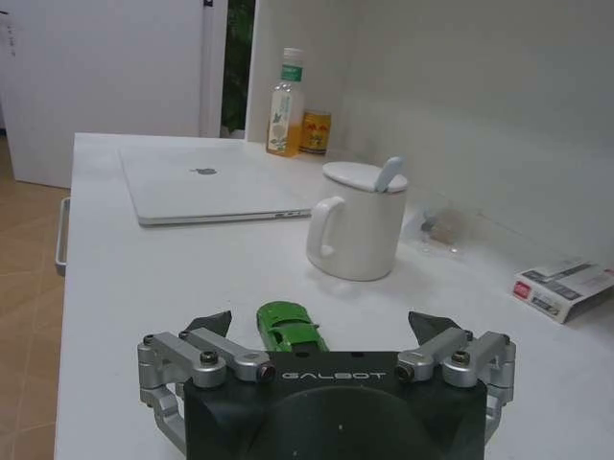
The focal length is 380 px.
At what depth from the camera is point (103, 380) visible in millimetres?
214

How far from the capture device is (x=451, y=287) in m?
0.370

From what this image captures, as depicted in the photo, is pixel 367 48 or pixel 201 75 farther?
pixel 201 75

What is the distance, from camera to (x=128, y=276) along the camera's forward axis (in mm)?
310

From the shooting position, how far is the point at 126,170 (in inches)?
20.49

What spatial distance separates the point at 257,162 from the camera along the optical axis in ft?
2.259

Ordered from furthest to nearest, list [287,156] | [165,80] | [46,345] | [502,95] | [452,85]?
1. [165,80]
2. [46,345]
3. [287,156]
4. [452,85]
5. [502,95]

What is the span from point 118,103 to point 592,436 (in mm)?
2202

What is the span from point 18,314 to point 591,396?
4.424 feet

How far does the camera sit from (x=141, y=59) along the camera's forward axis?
187.8cm

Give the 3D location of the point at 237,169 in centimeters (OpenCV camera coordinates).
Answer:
(-10.1, -10.1, 58.9)

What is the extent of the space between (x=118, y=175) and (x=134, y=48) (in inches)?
65.99

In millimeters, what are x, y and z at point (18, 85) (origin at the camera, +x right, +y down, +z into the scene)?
(-1359, -710, 1786)

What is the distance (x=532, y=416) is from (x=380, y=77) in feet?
2.300

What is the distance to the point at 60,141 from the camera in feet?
6.362

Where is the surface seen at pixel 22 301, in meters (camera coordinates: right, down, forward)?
(-0.871, 0.213, 1.160)

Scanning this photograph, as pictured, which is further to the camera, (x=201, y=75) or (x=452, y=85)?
(x=201, y=75)

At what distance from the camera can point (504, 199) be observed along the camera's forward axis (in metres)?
0.559

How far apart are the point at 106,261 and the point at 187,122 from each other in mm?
1928

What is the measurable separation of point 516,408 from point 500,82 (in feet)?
1.586

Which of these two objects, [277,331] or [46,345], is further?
[46,345]

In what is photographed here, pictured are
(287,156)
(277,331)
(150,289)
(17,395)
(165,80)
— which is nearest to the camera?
(277,331)

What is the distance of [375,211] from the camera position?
0.330 m
